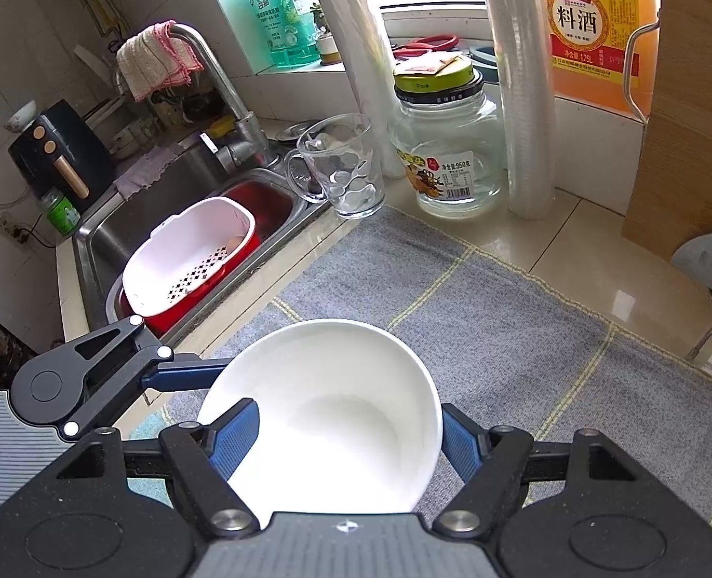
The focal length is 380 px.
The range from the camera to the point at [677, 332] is 9in.
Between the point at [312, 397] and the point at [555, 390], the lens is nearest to the point at [312, 397].
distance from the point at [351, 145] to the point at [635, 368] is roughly 12in
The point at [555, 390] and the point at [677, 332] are 5in apart.
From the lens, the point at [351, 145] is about 14in away.
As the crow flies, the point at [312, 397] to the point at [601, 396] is 8in.
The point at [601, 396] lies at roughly 9in from the camera.
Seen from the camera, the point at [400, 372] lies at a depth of 6in.
